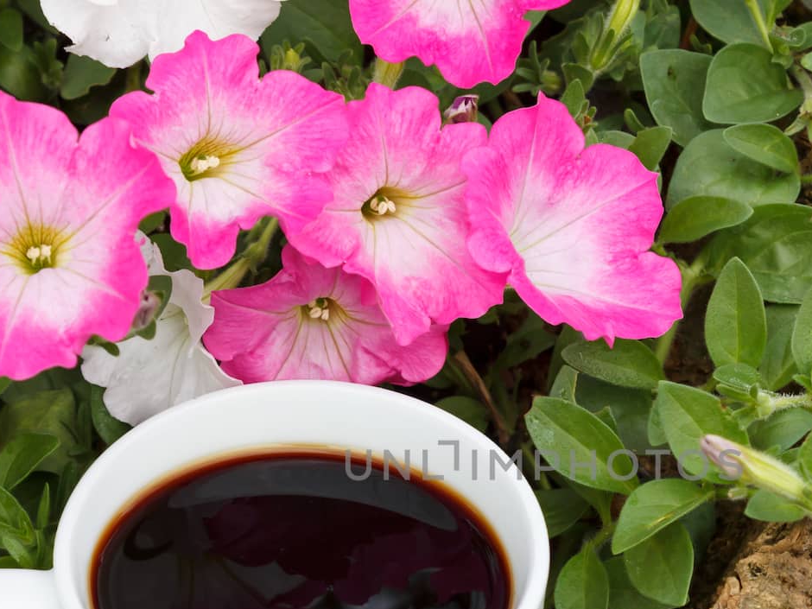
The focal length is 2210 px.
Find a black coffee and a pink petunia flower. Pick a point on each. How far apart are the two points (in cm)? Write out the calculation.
Black coffee: pixel (298, 585), depth ≈ 41.2 cm
Pink petunia flower: pixel (26, 234), depth ≈ 40.0 cm
Difference across the image ≈ 8.0 cm
Depth difference = 41.2 - 40.0 = 1.2 cm
Distance = √(difference across the image² + depth difference²) = √(8.0² + 1.2²) = 8.1 cm
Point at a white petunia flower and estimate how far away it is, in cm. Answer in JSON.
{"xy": [160, 354], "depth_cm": 44.4}
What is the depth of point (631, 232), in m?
0.443
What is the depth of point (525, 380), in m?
0.510
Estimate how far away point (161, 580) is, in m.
0.408
